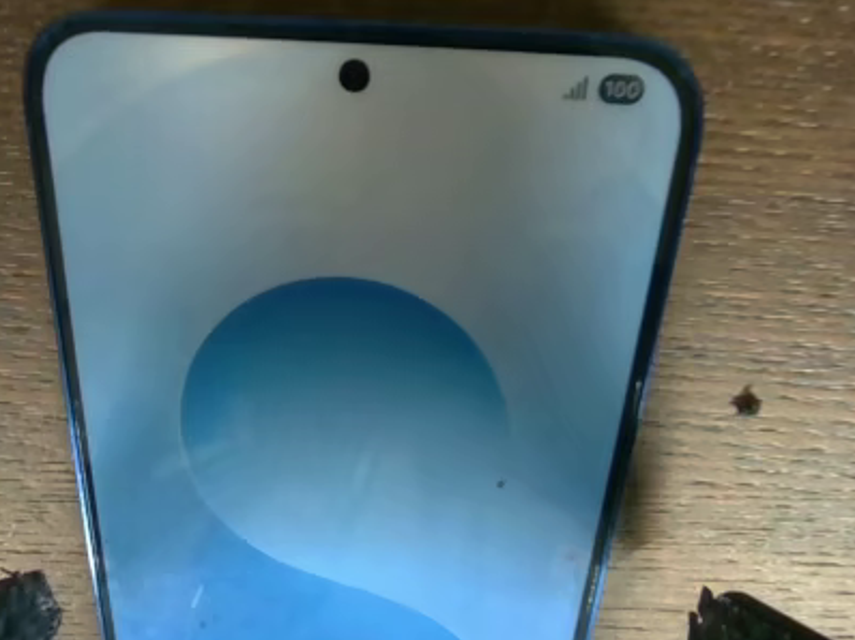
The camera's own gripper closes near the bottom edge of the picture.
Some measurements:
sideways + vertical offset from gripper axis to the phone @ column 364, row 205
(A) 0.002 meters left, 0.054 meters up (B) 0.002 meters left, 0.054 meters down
A
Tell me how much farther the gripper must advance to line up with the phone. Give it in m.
0.011 meters
